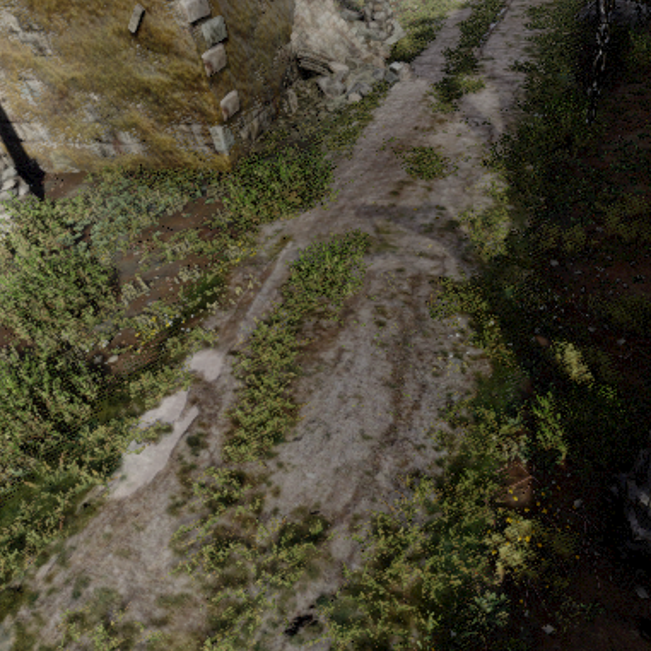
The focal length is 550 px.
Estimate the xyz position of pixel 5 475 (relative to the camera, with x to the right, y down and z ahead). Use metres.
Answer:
(-3.76, 1.82, 7.11)

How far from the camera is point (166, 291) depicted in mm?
9099

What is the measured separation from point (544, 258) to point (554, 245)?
32 cm

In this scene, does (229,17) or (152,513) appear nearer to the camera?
(152,513)

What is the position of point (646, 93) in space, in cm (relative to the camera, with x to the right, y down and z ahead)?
(701, -507, 1119)

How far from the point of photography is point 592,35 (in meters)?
13.8

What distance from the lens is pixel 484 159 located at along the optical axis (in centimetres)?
980

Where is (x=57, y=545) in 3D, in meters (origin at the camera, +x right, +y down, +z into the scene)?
(-2.63, 2.22, 5.85)

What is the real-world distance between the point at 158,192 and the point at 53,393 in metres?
4.98

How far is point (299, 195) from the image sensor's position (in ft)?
33.3

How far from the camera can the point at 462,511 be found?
17.3ft

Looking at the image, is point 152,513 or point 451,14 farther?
point 451,14

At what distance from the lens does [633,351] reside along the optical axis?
6356 millimetres

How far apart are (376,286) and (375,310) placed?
0.53m

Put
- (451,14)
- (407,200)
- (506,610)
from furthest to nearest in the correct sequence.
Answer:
(451,14) > (407,200) > (506,610)

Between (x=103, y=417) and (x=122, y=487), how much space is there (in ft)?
4.12

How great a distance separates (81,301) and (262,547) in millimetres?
5815

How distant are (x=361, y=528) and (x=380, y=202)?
6080 millimetres

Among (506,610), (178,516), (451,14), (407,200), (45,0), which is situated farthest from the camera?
(451,14)

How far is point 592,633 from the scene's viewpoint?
4.30m

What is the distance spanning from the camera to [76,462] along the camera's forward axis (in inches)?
261

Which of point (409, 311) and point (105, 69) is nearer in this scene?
point (409, 311)

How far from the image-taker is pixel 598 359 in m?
6.26
